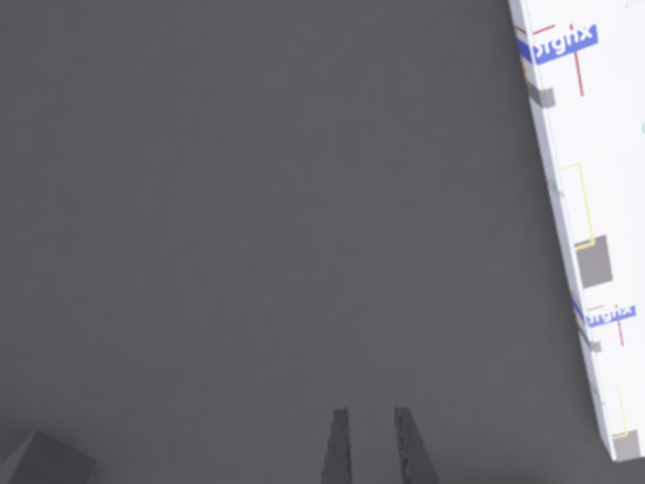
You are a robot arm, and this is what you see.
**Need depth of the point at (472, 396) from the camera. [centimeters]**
Its depth is about 22cm.

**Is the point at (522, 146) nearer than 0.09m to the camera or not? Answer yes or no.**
no

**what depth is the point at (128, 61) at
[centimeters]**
About 15cm from the camera.

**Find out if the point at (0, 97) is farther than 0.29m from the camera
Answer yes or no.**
no

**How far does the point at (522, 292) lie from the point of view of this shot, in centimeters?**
It's roughly 19cm from the lens.

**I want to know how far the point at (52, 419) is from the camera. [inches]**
9in, roughly.

